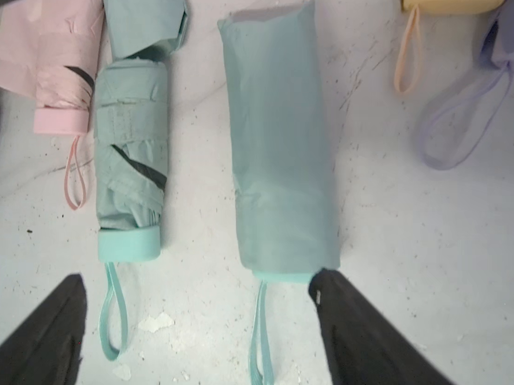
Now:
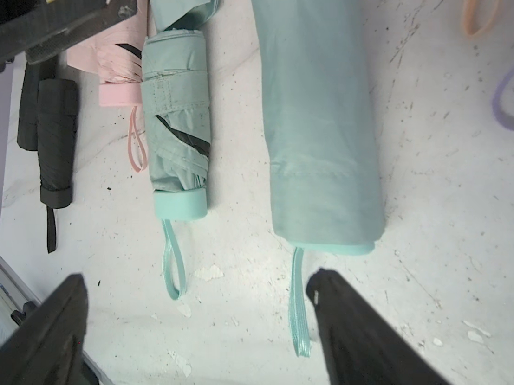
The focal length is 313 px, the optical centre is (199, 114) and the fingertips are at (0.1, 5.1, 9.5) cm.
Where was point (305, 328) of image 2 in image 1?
[269, 367]
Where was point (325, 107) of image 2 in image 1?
[296, 141]
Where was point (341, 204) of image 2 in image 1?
[312, 234]
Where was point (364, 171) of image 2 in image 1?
[328, 202]
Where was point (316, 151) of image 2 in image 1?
[289, 183]
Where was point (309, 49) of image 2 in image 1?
[282, 89]
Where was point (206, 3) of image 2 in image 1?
[172, 38]
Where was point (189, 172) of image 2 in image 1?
[145, 207]
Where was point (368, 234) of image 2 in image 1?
[333, 261]
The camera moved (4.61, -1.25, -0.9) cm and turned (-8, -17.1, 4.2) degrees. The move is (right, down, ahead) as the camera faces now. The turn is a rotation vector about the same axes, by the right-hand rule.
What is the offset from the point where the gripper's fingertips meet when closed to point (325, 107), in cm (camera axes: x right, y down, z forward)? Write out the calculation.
Same point in image 1: (296, 141)
Lens distortion: small
Corrected for the turn = (296, 141) rotated by (8, 17.1, -4.2) degrees = (413, 86)
Disparity in x = 413 - 325 = 88 px
Pixels from centre = 413 - 199 = 214 px
Depth = (focal length · move right - pixels from centre · move ahead) / disparity = (313 · 4.61 - 214 · (-0.9)) / 88 = (1442.93 - (-192.6)) / 88 = 1635.53 / 88 = 18.6 cm
Right of the camera = (x - centre x) · depth / focal length = (325 - 199) · 18.6 / 313 = 7.5 cm
Down from the camera = (y - centre y) · depth / focal length = (107 - 114) · 18.6 / 313 = -0.4 cm
From the fingertips = (right, down, depth) - fingertips = (7.5, -0.4, 18.6) - (0.1, 5.1, 9.5) = (7.4, -5.5, 9.1) cm
Between the fingers? no
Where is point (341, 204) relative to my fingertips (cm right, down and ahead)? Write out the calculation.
Same point in image 1: (312, 234)
Lens distortion: small
Corrected for the turn = (312, 234) rotated by (8, 17.1, -4.2) degrees = (434, 189)
Disparity in x = 434 - 341 = 93 px
Pixels from centre = 434 - 199 = 235 px
Depth = (focal length · move right - pixels from centre · move ahead) / disparity = (313 · 4.61 - 235 · (-0.9)) / 93 = (1442.93 - (-211.5)) / 93 = 1654.43 / 93 = 17.8 cm
Right of the camera ≈ 8.1 cm
Down from the camera ≈ 4.8 cm
From the fingertips = (right, down, depth) - fingertips = (8.1, 4.8, 17.8) - (0.1, 5.1, 9.5) = (8.0, -0.3, 8.3) cm
Between the fingers? no
